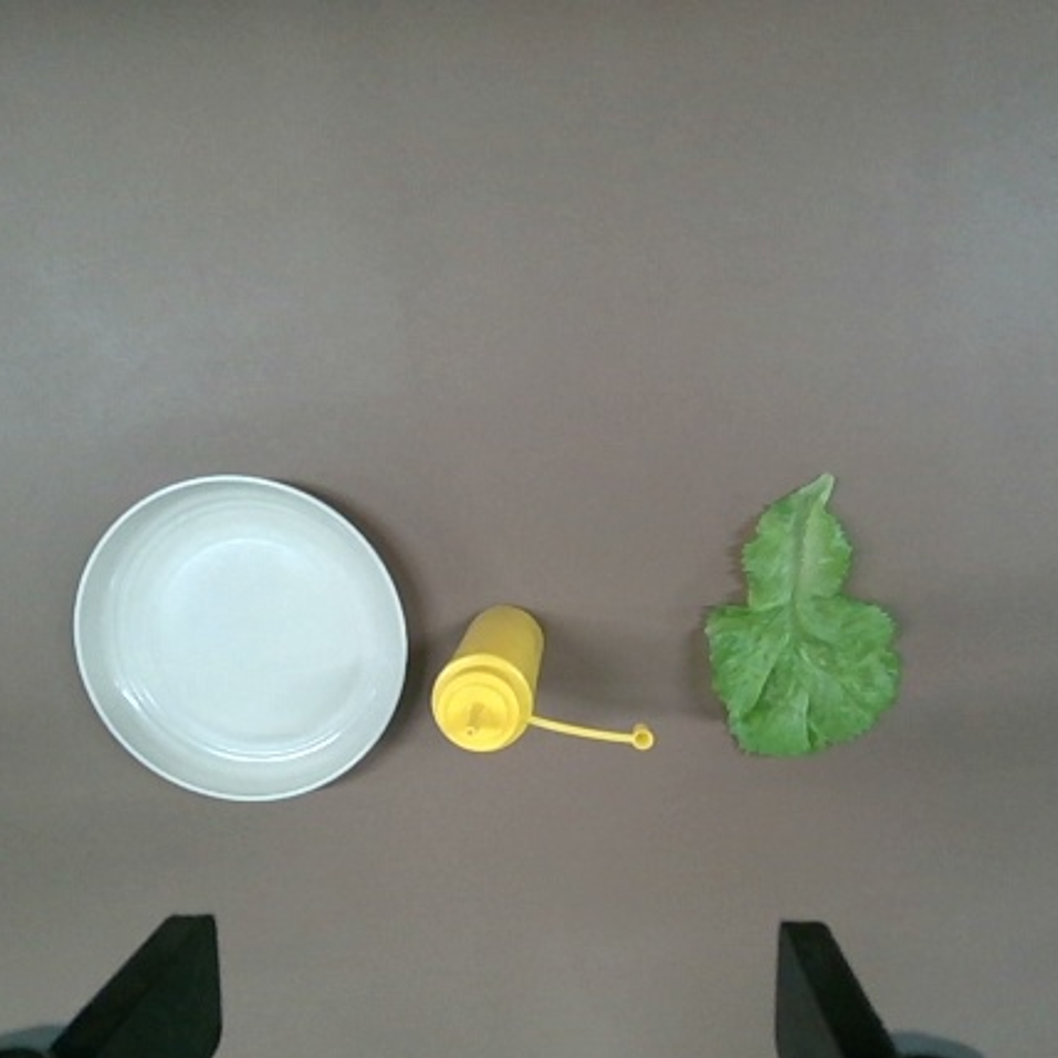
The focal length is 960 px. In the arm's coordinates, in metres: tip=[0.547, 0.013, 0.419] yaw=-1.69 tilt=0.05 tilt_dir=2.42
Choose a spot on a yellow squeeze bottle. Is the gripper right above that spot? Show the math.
Yellow squeeze bottle: at (483, 693)
Going straight down, the gripper lands at: (562, 588)
Error right in the picture ≈ -0.033 m
Error up in the picture ≈ -0.026 m
Picture right, in the arm's axes = (cos(yaw), sin(yaw)) = (cos(-1.69), sin(-1.69)) = (-0.119, -0.993)
Picture up, in the arm's axes = (-sin(yaw), cos(yaw)) = (0.993, -0.119)
Move = error right · picture right + error up · picture up = -0.033 · (-0.119, -0.993) + (-0.026) · (0.993, -0.119) = (-0.022, 0.036) m
New position = tip + move = (0.547, 0.013) + (-0.022, 0.036) = (0.525, 0.049) m
Length of the move = √((-0.022)² + 0.036²) = 0.042 m
Lined up (within 0.02 m)? 0.042 ≥ 0.02, so no
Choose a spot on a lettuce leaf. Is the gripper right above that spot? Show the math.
Lettuce leaf: at (802, 656)
Going straight down, the gripper lands at: (562, 588)
Error right in the picture ≈ 0.143 m
Error up in the picture ≈ -0.040 m
Picture right, in the arm's axes = (cos(yaw), sin(yaw)) = (cos(-1.69), sin(-1.69)) = (-0.119, -0.993)
Picture up, in the arm's axes = (-sin(yaw), cos(yaw)) = (0.993, -0.119)
Move = error right · picture right + error up · picture up = 0.143 · (-0.119, -0.993) + (-0.040) · (0.993, -0.119) = (-0.057, -0.137) m
New position = tip + move = (0.547, 0.013) + (-0.057, -0.137) = (0.490, -0.124) m
Length of the move = √((-0.057)² + (-0.137)²) = 0.148 m
Lined up (within 0.02 m)? 0.148 ≥ 0.02, so no
